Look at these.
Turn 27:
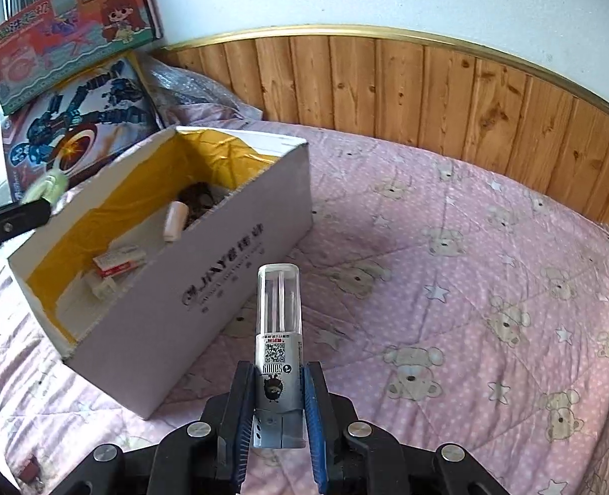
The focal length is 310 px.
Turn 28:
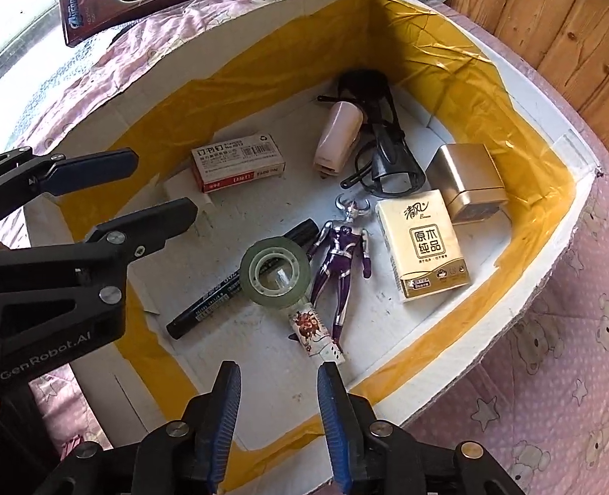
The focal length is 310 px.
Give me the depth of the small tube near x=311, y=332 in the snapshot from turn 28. The small tube near x=311, y=332 in the snapshot from turn 28 sits 7.8 inches from the camera.
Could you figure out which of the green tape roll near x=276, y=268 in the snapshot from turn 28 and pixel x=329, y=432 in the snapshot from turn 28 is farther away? Comparing how far the green tape roll near x=276, y=268 in the snapshot from turn 28 and pixel x=329, y=432 in the snapshot from turn 28 are from the camera, the farther is the green tape roll near x=276, y=268 in the snapshot from turn 28.
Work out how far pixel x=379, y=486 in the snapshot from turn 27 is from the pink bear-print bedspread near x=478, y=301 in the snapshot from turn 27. The 3D distance between pixel x=379, y=486 in the snapshot from turn 27 and the pink bear-print bedspread near x=478, y=301 in the snapshot from turn 27 comes to 12.1 inches.
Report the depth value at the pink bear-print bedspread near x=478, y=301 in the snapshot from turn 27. The z-distance from the camera to the pink bear-print bedspread near x=478, y=301 in the snapshot from turn 27 is 11.8 inches.
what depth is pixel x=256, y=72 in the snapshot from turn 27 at The distance from the camera to pixel x=256, y=72 in the snapshot from turn 27 is 25.1 inches.
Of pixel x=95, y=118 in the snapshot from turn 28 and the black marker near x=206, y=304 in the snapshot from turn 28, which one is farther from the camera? Looking at the black marker near x=206, y=304 in the snapshot from turn 28 and pixel x=95, y=118 in the snapshot from turn 28, the one further back is the black marker near x=206, y=304 in the snapshot from turn 28.
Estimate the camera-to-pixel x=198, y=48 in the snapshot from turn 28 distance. The distance from the camera to pixel x=198, y=48 in the snapshot from turn 28 is 6.5 inches.
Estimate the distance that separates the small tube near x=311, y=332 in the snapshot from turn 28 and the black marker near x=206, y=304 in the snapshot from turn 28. The vector from the small tube near x=311, y=332 in the snapshot from turn 28 to the black marker near x=206, y=304 in the snapshot from turn 28 has a length of 3.1 inches.
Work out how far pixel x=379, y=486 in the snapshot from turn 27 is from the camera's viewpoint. The depth of pixel x=379, y=486 in the snapshot from turn 27 is 2.0 inches.
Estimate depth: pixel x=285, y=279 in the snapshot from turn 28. Pixel x=285, y=279 in the snapshot from turn 28 sits 7.9 inches from the camera.
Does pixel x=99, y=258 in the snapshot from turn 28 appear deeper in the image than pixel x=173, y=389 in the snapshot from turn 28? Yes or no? No.
